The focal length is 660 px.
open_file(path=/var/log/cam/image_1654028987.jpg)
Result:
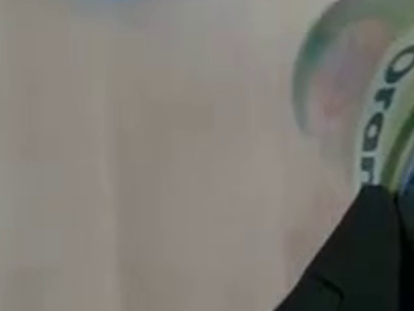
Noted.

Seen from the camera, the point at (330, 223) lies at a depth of 37.4 cm.
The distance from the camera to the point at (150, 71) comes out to 36.5 cm.
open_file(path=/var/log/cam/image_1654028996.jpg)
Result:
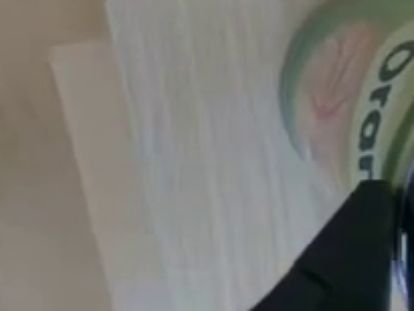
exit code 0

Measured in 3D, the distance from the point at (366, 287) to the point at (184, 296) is 14.7 cm.
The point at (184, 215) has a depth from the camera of 20.3 cm.
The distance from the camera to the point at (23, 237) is 35.6 cm.
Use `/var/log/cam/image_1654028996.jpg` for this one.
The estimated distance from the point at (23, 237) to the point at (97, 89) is 8.5 cm.
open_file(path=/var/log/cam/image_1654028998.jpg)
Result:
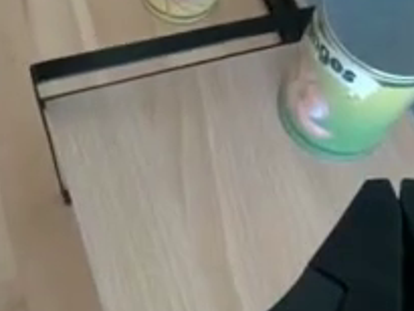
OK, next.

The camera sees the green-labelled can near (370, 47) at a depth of 28.0 cm.
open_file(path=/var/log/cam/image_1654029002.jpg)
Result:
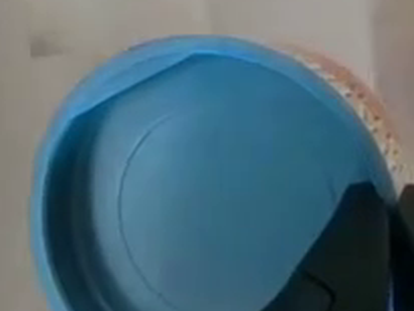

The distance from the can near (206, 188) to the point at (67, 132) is 2.6 cm.
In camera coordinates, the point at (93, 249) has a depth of 12.9 cm.
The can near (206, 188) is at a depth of 12.3 cm.
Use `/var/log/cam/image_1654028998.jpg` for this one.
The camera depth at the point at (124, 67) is 35.2 cm.
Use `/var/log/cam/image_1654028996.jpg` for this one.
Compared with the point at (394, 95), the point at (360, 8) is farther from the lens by 4.4 cm.
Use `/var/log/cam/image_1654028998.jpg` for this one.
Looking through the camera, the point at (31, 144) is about 50.3 cm away.
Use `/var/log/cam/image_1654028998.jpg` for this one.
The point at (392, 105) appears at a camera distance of 30.2 cm.
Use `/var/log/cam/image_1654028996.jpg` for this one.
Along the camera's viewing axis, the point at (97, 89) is 33.6 cm out.
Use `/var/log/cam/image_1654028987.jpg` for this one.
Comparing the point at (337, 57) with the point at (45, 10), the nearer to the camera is the point at (337, 57).
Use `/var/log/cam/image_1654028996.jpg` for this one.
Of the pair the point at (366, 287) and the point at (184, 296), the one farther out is the point at (184, 296).
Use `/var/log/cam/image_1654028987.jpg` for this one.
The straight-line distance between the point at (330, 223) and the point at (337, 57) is 22.7 cm.
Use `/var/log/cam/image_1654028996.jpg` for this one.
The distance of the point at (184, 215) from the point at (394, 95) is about 10.3 cm.
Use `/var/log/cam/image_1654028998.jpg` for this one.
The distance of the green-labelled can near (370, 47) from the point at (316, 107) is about 5.4 cm.
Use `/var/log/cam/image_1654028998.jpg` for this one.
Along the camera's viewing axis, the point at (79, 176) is 34.4 cm out.
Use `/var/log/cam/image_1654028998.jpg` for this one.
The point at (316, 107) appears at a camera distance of 32.6 cm.
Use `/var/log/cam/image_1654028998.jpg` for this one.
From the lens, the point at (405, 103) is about 30.5 cm away.
